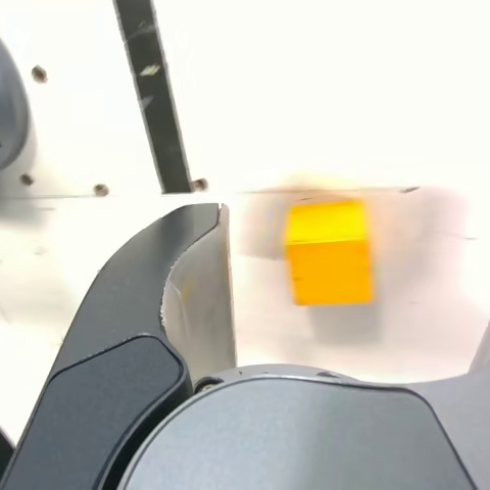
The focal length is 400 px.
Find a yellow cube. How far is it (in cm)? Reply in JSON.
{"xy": [327, 242], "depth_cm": 19.0}
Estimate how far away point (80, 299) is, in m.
0.310
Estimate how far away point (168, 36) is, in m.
0.188
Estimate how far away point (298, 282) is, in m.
0.206
